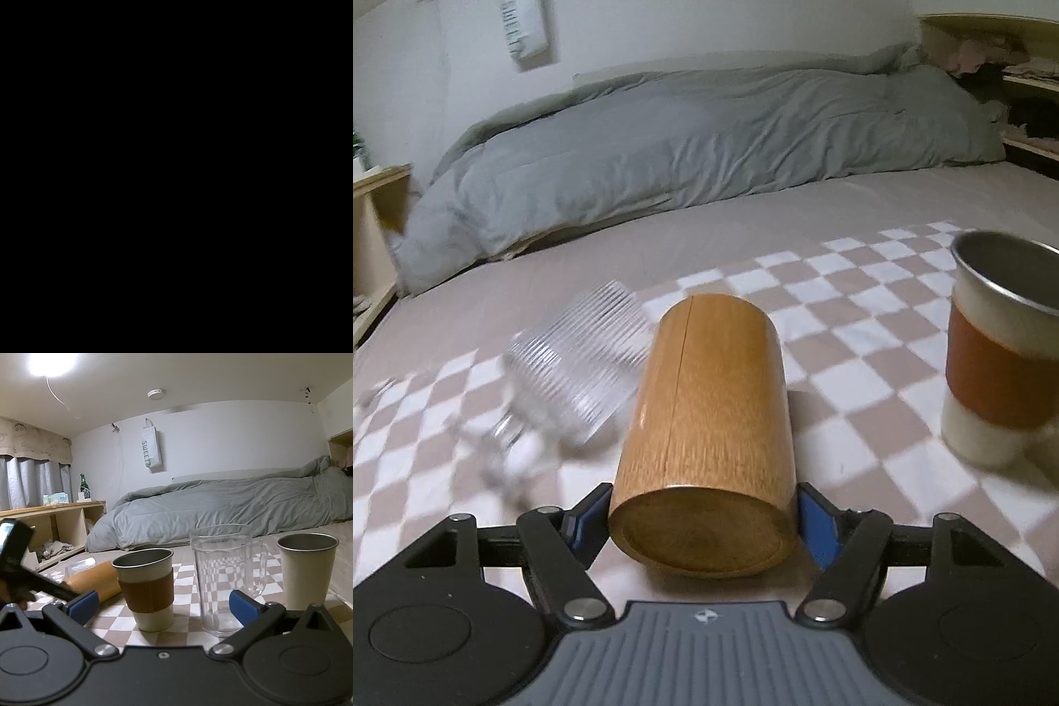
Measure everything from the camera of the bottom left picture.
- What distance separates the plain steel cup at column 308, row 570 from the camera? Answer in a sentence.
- The z-distance from the camera to the plain steel cup at column 308, row 570 is 182 mm.
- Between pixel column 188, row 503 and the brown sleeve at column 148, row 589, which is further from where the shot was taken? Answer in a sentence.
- Between the brown sleeve at column 148, row 589 and pixel column 188, row 503, the object deeper in the scene is pixel column 188, row 503.
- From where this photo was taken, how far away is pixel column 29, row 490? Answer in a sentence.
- Looking through the camera, pixel column 29, row 490 is about 1078 mm away.
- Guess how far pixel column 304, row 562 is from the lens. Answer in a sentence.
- The image puts pixel column 304, row 562 at a depth of 182 mm.
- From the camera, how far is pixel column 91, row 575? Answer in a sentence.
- The scene depth at pixel column 91, row 575 is 338 mm.
